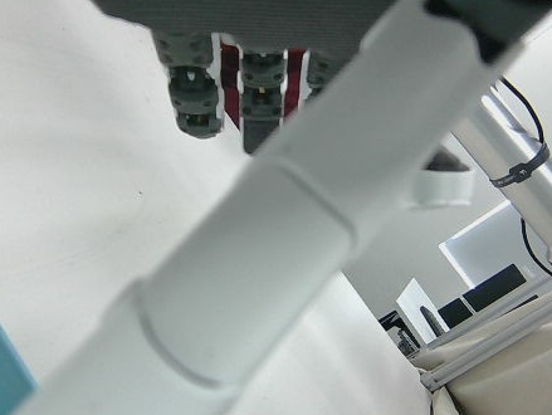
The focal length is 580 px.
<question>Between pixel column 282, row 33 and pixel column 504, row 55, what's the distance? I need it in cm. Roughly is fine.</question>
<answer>4</answer>
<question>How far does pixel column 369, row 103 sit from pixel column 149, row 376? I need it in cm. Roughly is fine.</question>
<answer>4</answer>
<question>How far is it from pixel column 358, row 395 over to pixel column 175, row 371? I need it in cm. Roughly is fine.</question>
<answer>83</answer>
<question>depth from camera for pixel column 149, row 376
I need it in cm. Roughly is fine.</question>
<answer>6</answer>
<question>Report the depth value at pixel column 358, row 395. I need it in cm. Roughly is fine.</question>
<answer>84</answer>
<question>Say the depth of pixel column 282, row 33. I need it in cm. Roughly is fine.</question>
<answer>9</answer>
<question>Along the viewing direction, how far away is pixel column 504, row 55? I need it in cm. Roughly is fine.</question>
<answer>7</answer>
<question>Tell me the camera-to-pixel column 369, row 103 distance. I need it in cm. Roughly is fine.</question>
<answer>7</answer>
